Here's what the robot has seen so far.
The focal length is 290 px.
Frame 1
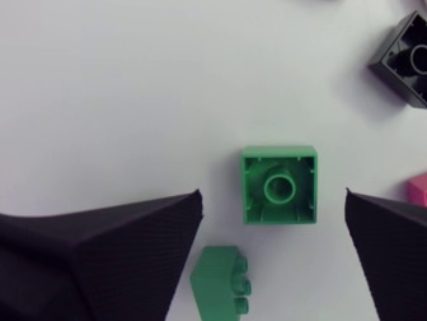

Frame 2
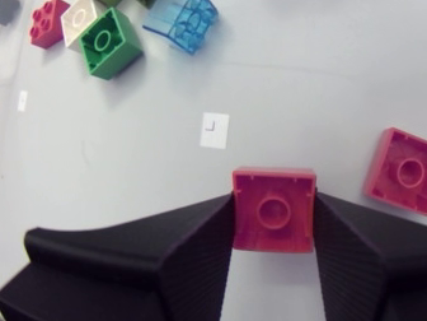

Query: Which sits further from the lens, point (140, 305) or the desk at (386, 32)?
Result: From the camera's viewpoint, the farther of the desk at (386, 32) and point (140, 305) is the desk at (386, 32).
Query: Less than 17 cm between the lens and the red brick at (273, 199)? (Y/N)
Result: Y
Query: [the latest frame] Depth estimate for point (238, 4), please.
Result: From the lens, point (238, 4) is about 14.8 cm away.
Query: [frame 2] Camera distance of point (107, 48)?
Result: The photo places point (107, 48) at a depth of 15.8 cm.
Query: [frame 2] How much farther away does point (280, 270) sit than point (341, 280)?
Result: From the camera, point (280, 270) is more distant than point (341, 280) by 8.0 cm.
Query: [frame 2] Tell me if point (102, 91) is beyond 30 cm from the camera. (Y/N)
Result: N
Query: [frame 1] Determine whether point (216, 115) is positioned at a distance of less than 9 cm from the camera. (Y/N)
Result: N
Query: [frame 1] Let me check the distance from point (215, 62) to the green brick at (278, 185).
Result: The vector from point (215, 62) to the green brick at (278, 185) has a length of 6.5 cm.
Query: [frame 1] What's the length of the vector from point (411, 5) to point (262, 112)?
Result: A string stretched from point (411, 5) to point (262, 112) would measure 9.6 cm.
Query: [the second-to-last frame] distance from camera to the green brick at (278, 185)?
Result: The green brick at (278, 185) sits 12.4 cm from the camera.
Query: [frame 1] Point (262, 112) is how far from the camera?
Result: Along the camera's viewing axis, point (262, 112) is 13.4 cm out.
